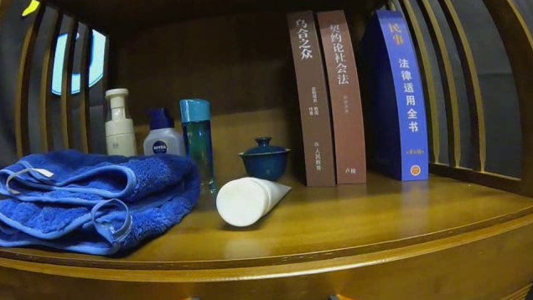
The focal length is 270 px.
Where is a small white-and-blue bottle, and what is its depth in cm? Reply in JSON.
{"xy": [161, 134], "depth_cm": 36.5}
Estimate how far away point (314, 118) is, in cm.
31.8
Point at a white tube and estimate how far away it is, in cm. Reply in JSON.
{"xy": [249, 200], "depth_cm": 19.0}
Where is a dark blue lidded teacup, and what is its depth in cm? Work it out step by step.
Location: (265, 159)
Edge pixels: (241, 153), (287, 162)
Size in pixels = sqrt((287 - 241)**2 + (162 - 153)**2) = 47 px
True size ~ 6.5 cm
Distance from the camera = focal length * true size / size in pixels = 270 * 6.5 / 47 = 37.3 cm
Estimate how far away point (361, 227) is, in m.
0.178
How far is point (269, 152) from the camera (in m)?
0.372
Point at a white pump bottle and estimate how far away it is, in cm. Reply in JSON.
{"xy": [119, 124], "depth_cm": 33.9}
